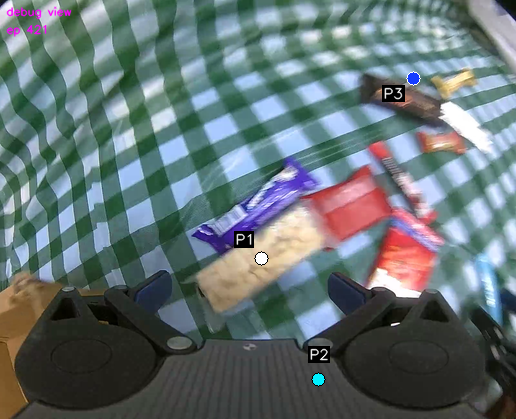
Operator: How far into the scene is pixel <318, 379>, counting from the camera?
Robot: about 1.8 in
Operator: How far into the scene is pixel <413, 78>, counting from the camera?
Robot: about 8.8 in
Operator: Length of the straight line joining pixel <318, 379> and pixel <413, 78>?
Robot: about 13.6 in
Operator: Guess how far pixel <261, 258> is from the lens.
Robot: about 6.2 in
